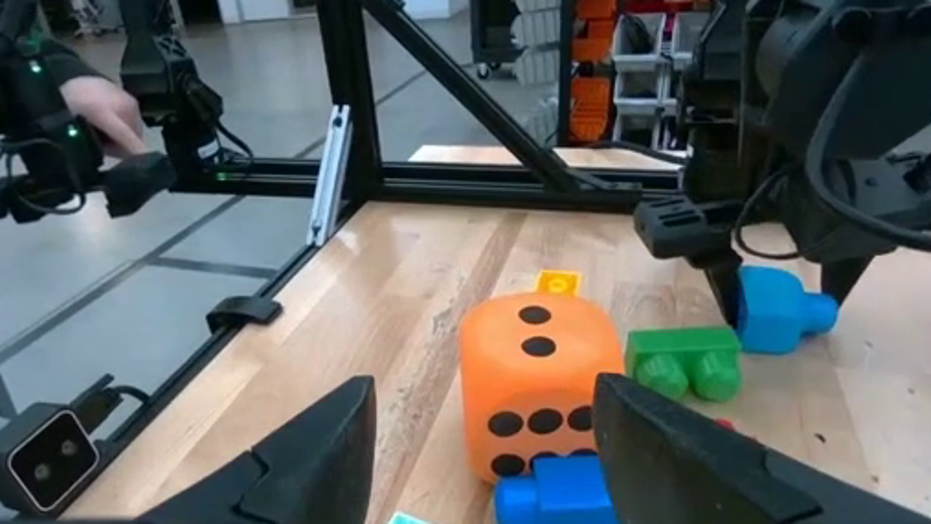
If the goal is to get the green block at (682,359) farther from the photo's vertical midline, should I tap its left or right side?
Left
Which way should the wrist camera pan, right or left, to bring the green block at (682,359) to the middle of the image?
Right
